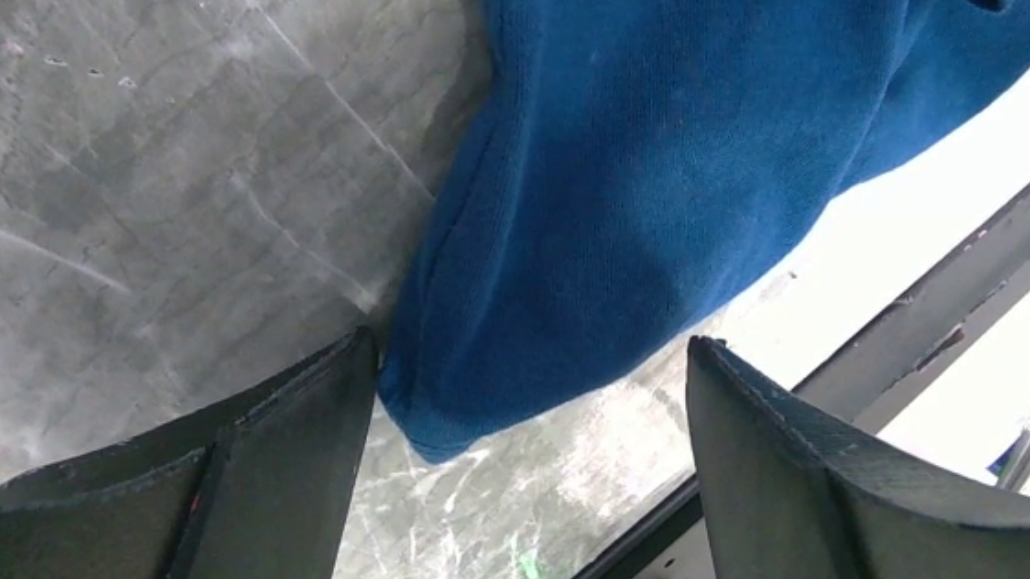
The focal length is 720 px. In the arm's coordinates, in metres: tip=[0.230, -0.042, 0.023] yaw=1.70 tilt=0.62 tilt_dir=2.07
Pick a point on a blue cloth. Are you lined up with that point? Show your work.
Blue cloth: at (743, 13)
Where the gripper would land, going straight down: (526, 350)
Error right in the image ≈ 0.048 m
Error up in the image ≈ 0.061 m
Image right, in the arm's axes = (cos(yaw), sin(yaw)) = (cos(1.70), sin(1.70)) = (-0.129, 0.992)
Image up, in the arm's axes = (-sin(yaw), cos(yaw)) = (-0.992, -0.129)
Move = error right * image right + error up * image up = 0.048 * (-0.129, 0.992) + 0.061 * (-0.992, -0.129) = (-0.067, 0.040) m
Goal = tip + move = (0.230, -0.042) + (-0.067, 0.040) = (0.163, -0.002) m
Distance to move = sqrt((-0.067)^2 + 0.040^2) = 0.078 m
Lined up (within 0.02 m)? 0.078 >= 0.02, so no
